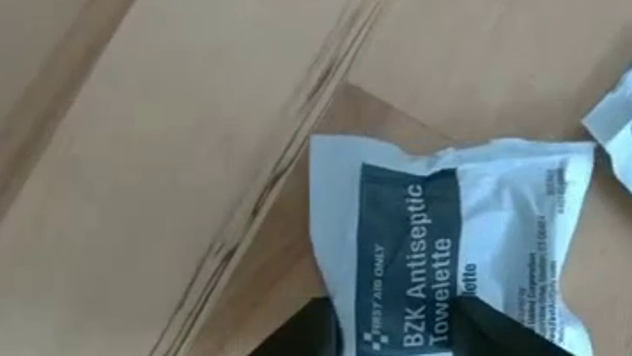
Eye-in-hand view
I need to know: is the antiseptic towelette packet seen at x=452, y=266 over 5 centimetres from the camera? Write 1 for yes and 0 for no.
1
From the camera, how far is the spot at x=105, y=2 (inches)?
Roughly 4.7 inches.
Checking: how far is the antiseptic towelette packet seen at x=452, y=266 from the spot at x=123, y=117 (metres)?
Roughly 0.072 metres.
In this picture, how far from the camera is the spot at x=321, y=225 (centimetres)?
Roughly 10.4 centimetres.
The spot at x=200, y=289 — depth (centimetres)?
Roughly 11.8 centimetres.
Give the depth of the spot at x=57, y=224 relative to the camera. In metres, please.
Roughly 0.119 metres.
